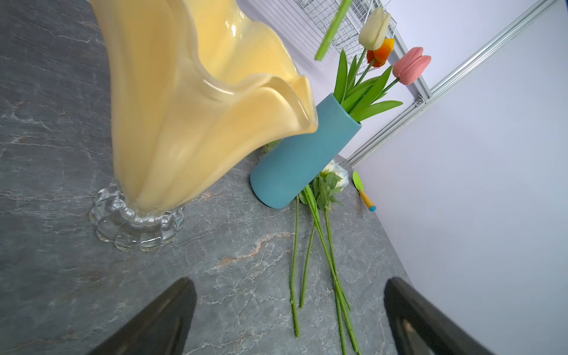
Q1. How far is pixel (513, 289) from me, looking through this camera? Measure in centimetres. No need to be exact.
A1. Approximately 52 centimetres

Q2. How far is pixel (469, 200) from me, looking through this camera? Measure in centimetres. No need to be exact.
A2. Approximately 63 centimetres

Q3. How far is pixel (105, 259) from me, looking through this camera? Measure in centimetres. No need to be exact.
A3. Approximately 20 centimetres

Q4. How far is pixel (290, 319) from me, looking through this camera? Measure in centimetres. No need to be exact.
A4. Approximately 29 centimetres

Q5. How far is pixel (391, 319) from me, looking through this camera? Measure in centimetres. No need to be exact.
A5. Approximately 9 centimetres

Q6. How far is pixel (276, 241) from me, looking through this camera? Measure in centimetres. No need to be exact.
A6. Approximately 36 centimetres

